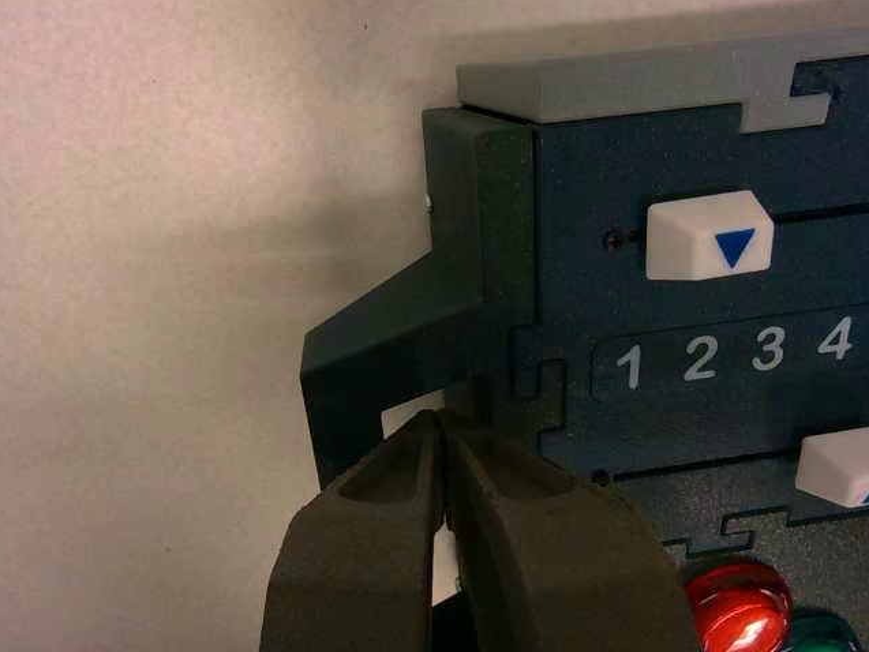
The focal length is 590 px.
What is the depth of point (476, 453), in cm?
10.8
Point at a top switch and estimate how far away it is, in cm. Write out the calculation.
Pixel: (708, 232)
Opposite edges: (702, 196), (714, 277)
Span in pixels = √((714 - 702)² + (277 - 196)²) = 82 px
True span ≈ 1.3 cm
Distance from the camera = focal length · true span / span in pixels = 590 · 1.3 / 82 = 9.4 cm
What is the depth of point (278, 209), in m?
0.18
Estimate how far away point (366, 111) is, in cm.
16.8
